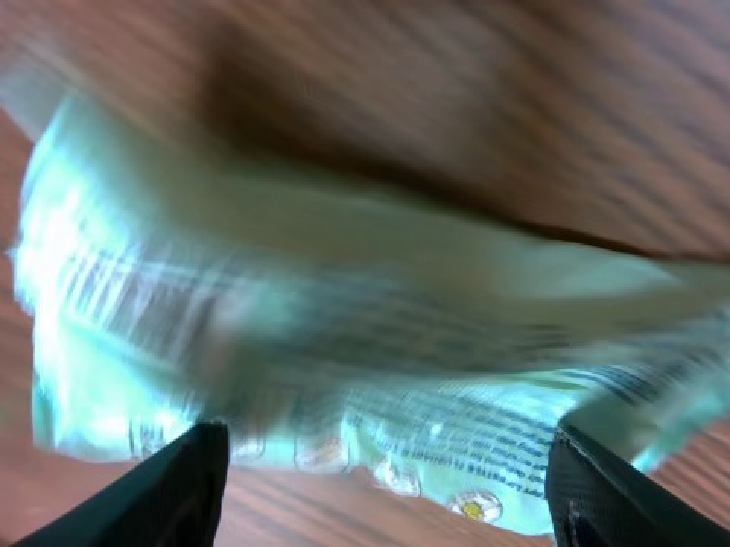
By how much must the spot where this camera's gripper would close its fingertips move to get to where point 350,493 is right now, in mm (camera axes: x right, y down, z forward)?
(-8, 32, 55)

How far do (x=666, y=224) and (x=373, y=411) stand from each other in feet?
0.238

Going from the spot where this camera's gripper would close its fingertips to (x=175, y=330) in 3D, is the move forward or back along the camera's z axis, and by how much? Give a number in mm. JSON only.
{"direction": "forward", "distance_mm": 21}

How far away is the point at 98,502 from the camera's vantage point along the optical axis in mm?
65

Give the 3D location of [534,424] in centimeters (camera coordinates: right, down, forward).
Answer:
(3.7, 3.3, 10.6)

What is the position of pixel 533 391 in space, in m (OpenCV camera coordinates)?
(0.036, 0.025, 0.103)

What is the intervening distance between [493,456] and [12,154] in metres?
0.141

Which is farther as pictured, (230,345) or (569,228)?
(230,345)

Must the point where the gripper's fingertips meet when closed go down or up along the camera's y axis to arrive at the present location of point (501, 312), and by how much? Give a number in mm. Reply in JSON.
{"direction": "up", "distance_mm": 27}

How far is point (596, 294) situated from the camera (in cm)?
9.4

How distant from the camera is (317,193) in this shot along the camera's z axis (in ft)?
0.346

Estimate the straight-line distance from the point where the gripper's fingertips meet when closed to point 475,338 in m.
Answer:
0.029

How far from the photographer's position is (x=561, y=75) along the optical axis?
0.082 metres

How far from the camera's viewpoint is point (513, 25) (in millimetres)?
81

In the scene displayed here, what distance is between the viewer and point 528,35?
8.1cm

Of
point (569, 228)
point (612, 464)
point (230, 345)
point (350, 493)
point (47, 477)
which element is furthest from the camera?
point (47, 477)

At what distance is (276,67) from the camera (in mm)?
97

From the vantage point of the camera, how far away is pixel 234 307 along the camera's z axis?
112 mm

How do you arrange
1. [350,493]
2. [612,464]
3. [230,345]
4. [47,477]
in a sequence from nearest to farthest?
[612,464], [230,345], [350,493], [47,477]

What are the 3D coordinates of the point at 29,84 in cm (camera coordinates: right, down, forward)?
(-7.8, -4.4, 11.7)

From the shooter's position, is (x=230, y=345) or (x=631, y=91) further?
(x=230, y=345)

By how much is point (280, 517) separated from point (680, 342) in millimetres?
135

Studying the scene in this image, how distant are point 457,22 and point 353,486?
126mm

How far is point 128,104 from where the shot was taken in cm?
11.2

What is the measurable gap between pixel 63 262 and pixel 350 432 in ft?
0.263

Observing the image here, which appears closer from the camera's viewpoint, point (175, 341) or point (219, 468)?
point (219, 468)
